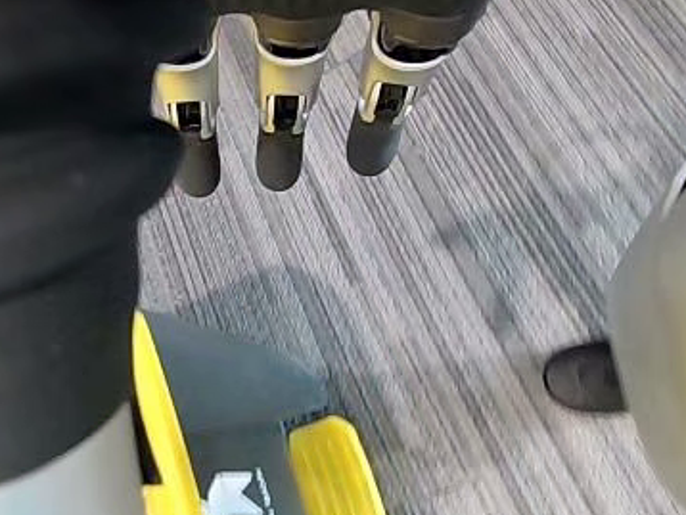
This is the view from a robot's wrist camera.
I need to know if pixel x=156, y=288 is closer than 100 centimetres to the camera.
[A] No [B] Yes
[B] Yes
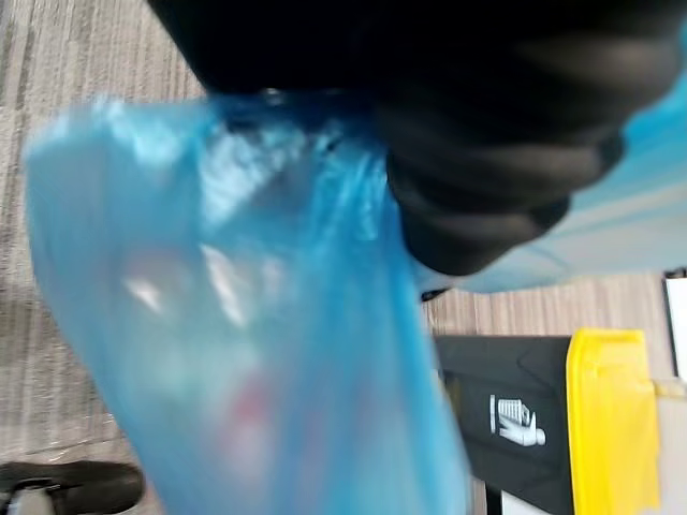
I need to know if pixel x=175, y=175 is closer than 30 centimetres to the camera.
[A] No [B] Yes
[B] Yes
